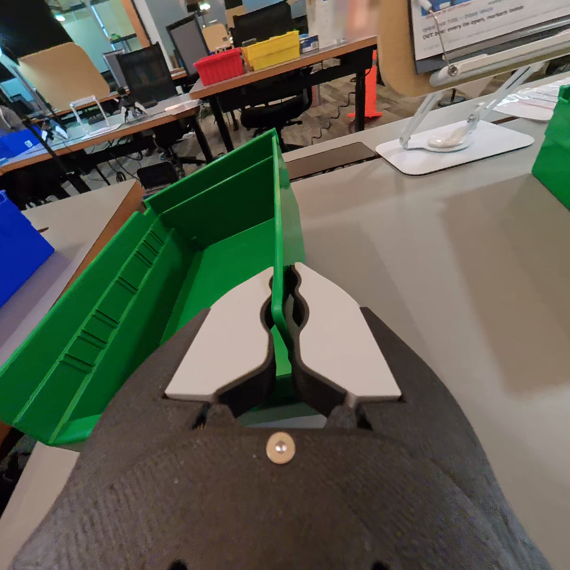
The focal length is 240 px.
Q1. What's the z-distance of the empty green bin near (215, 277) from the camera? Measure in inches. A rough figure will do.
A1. around 12 inches

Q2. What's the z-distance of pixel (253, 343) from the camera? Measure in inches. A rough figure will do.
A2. around 3 inches

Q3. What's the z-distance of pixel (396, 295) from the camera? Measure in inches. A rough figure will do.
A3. around 10 inches

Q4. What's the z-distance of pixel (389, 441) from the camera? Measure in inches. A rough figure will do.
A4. around 2 inches

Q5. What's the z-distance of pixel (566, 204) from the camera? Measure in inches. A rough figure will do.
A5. around 12 inches

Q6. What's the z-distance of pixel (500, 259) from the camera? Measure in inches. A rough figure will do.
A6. around 11 inches

